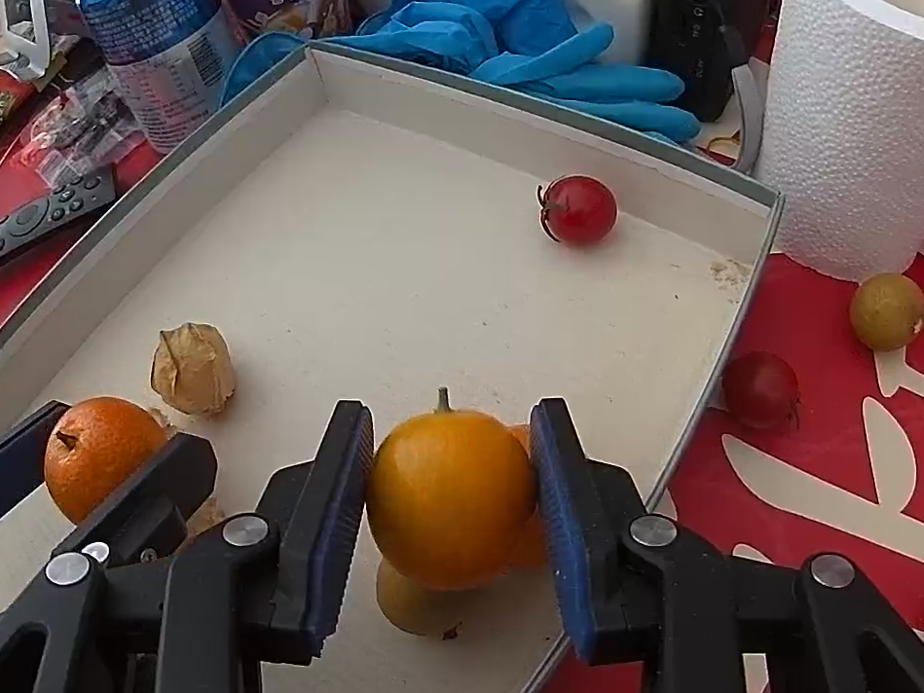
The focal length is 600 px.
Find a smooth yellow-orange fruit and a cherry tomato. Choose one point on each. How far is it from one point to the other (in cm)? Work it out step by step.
Smooth yellow-orange fruit: pixel (453, 487), depth ≈ 9.3 cm
Cherry tomato: pixel (577, 205), depth ≈ 19.1 cm
Offset in the image plane ≈ 6.8 cm
Depth offset = 19.1 − 9.3 = 9.8 cm
Straight-line distance = √(offset in the image plane² + depth offset²) = √(6.8² + 9.8²) = 11.9 cm
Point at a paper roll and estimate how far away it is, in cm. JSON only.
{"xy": [891, 60], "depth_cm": 12.1}
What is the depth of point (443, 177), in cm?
23.4
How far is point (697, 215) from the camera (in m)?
0.189
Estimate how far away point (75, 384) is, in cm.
19.8
